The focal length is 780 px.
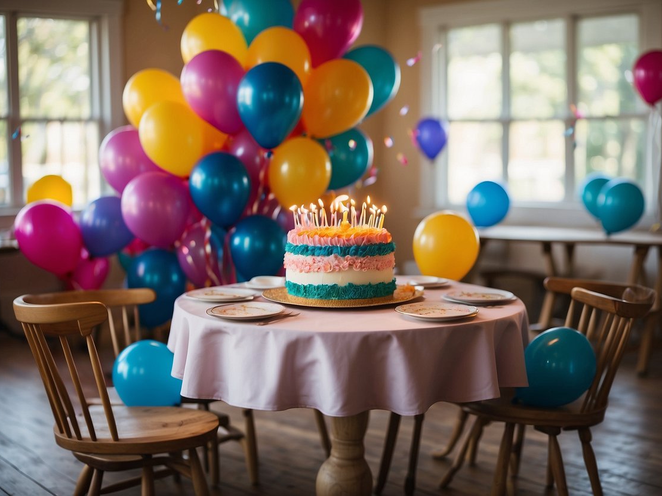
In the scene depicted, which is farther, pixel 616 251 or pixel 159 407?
pixel 616 251

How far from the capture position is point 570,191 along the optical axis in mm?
6005

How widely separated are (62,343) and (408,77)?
5090 mm

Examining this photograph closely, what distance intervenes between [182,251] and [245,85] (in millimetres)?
923

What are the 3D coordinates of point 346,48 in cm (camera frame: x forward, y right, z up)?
(413, 8, 105)

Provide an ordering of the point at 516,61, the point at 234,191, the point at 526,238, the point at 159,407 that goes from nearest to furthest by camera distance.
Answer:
the point at 159,407, the point at 234,191, the point at 526,238, the point at 516,61

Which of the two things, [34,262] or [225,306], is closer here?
[225,306]

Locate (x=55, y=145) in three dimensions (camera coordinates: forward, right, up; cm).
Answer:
(590, -208, 77)

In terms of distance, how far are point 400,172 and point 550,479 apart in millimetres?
4195

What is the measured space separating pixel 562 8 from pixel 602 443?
3.67 m

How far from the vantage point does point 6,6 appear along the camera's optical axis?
218 inches

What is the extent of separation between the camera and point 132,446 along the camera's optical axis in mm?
2138

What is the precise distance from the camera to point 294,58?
375cm

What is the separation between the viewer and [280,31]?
378 centimetres

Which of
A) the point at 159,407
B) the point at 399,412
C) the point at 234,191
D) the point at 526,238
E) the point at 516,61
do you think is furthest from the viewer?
the point at 516,61

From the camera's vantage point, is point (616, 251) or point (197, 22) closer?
point (197, 22)

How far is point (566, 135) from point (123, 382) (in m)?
4.15

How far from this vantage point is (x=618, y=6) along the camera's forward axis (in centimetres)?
561

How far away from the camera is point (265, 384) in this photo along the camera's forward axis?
211cm

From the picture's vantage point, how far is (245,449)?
310 cm

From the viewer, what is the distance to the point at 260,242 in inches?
146

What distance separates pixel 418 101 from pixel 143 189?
11.5ft

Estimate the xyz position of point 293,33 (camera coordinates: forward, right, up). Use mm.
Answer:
(3808, -183, 1046)
